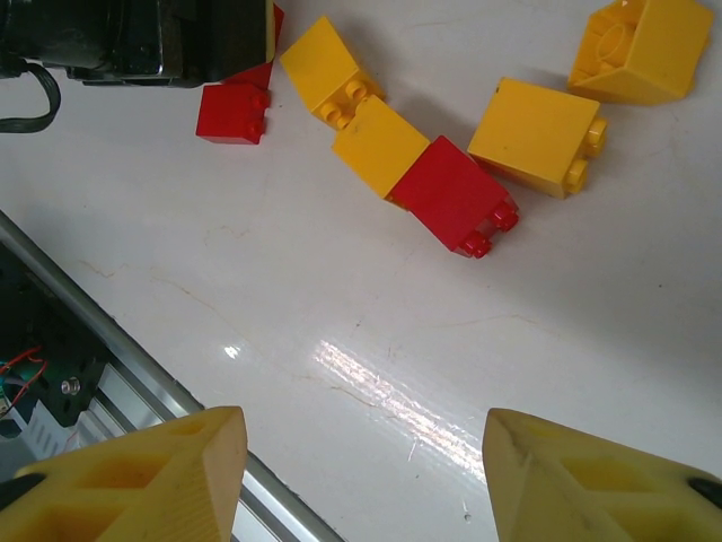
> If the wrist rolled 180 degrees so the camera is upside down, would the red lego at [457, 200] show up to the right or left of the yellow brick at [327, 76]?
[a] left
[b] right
a
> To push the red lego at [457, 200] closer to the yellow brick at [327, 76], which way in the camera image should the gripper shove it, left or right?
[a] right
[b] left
b
